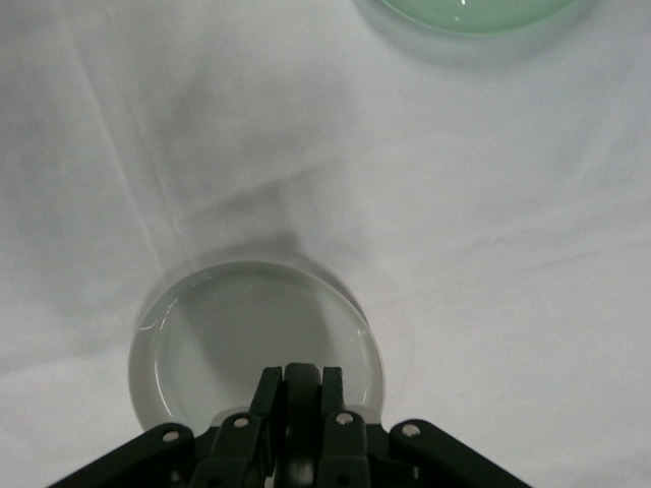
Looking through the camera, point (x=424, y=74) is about 254 millimetres away.
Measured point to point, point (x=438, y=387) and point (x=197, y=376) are 180 millimetres apart.
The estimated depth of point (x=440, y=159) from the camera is 262 millimetres.
